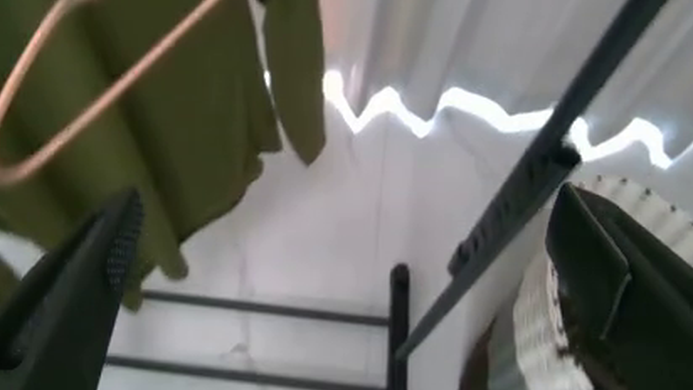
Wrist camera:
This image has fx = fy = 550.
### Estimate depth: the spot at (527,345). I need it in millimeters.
765 mm or so.

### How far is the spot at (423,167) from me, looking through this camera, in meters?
1.34 m from the camera.

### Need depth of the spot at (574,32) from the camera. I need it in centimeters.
Estimated at 119 cm.

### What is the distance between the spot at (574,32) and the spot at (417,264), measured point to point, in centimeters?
I get 59 cm.

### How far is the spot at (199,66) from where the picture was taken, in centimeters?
About 53 cm.

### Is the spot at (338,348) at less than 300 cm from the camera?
Yes

